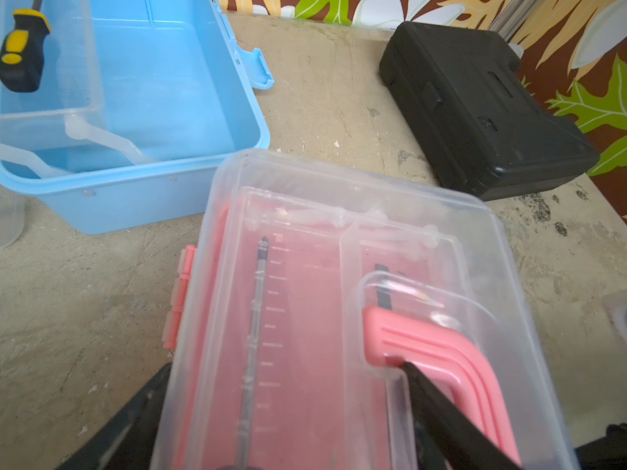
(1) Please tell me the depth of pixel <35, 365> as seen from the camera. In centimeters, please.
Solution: 14.9
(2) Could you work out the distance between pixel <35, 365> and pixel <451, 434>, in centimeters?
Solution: 22.4
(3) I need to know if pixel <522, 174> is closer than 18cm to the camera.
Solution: nope
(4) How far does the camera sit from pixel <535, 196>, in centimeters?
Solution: 38.7
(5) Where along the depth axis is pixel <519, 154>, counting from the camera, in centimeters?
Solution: 29.4
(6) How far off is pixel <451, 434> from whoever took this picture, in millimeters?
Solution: 71
